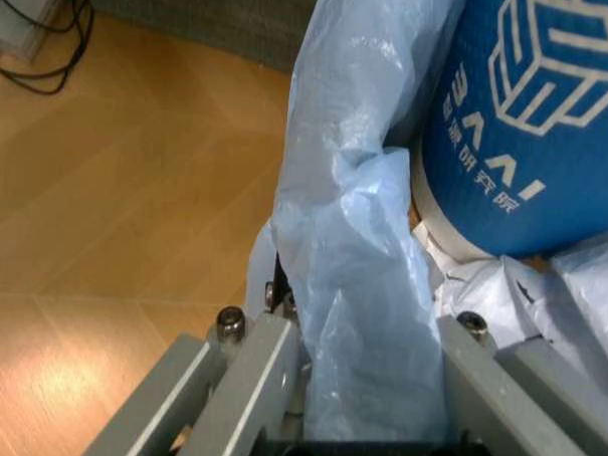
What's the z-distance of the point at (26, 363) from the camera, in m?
roughly 0.665 metres
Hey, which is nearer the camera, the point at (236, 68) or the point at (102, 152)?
the point at (102, 152)
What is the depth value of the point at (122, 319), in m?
roughly 0.739 metres
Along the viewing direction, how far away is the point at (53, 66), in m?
roughly 0.835 metres
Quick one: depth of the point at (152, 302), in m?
roughly 0.768 metres
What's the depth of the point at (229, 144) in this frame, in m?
roughly 0.935 metres
